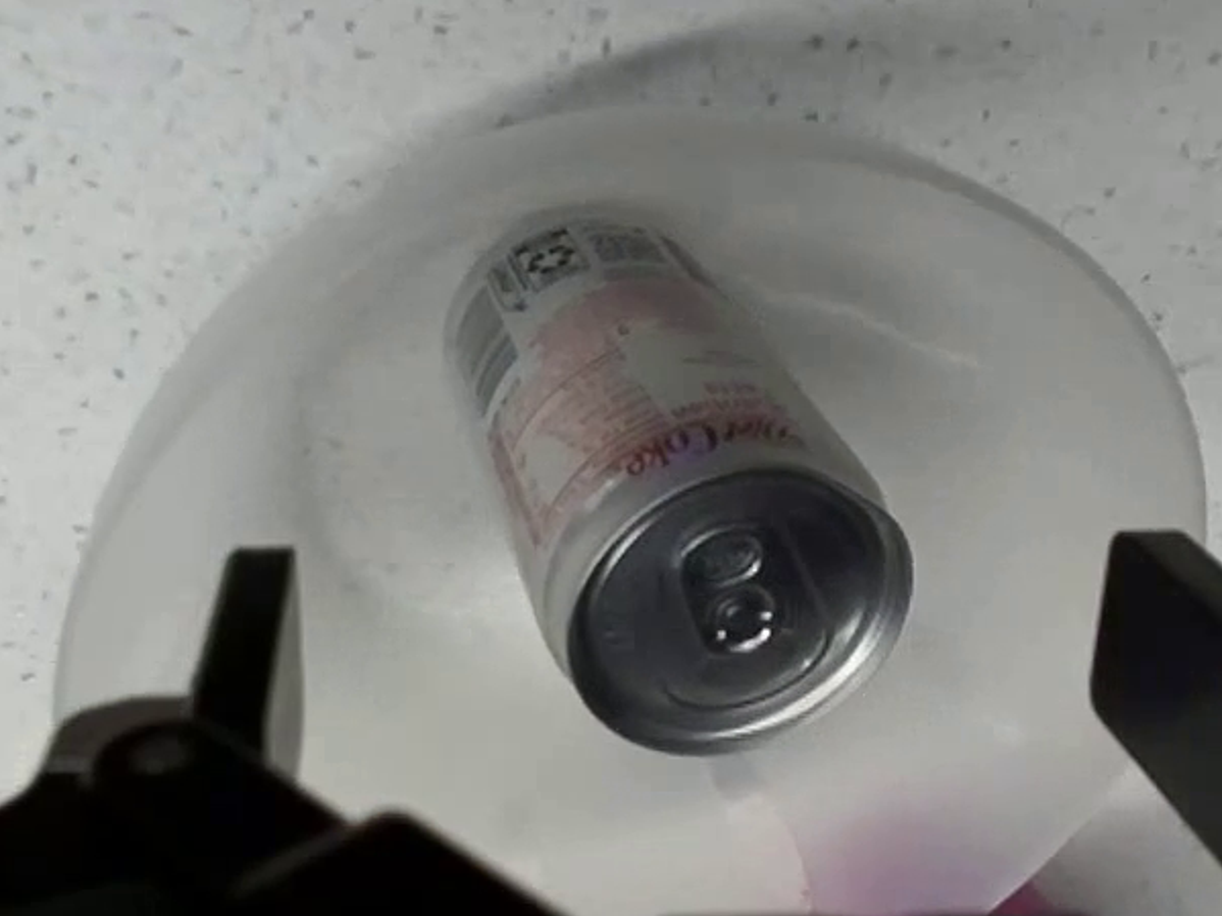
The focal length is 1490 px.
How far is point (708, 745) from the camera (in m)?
0.234
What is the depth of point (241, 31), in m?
0.275
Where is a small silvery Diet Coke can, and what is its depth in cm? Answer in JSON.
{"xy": [672, 470], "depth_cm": 21.4}
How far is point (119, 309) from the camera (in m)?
0.299
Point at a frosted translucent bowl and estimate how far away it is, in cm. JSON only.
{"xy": [184, 470], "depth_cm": 23.3}
